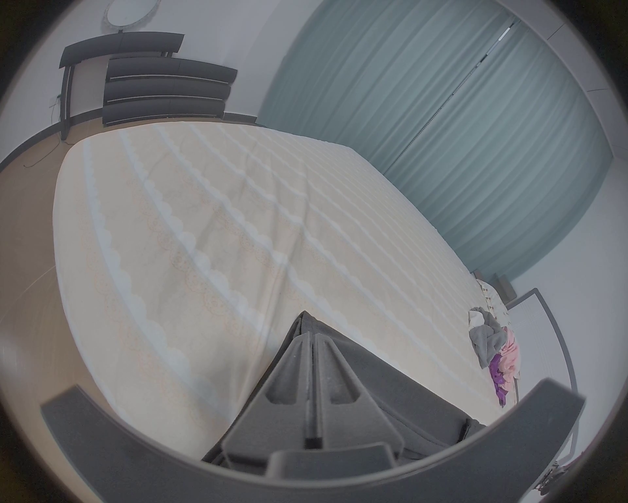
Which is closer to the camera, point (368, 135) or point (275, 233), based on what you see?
point (275, 233)

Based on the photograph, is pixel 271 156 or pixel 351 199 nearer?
pixel 271 156

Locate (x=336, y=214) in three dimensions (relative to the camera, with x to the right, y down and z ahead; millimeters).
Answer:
(51, -81, 361)

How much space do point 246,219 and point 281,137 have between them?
1.521 feet

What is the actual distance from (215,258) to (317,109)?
1866mm

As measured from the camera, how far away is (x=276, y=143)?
456 mm

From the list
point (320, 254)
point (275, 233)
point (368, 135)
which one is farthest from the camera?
point (368, 135)

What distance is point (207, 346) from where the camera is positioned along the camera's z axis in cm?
11.8

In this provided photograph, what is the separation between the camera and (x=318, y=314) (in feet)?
0.641

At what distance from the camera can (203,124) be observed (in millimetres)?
319

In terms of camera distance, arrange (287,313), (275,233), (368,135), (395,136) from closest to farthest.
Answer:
(287,313) < (275,233) < (395,136) < (368,135)

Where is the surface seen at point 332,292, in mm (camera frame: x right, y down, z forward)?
(27, 56, 227)

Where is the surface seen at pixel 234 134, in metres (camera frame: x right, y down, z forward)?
(-0.203, -0.302, 0.363)

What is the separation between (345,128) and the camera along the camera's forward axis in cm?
134.2

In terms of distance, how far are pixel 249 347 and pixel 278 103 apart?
228.4cm

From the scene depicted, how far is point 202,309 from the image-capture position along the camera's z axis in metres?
0.133

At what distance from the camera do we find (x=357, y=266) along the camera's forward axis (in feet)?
0.957

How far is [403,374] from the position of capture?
19.1 centimetres

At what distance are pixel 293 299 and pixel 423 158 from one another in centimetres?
156.5

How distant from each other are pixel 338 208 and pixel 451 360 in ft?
1.464

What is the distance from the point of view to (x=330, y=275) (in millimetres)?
245

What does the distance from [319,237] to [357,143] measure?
4.866 feet

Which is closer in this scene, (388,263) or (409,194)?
(388,263)
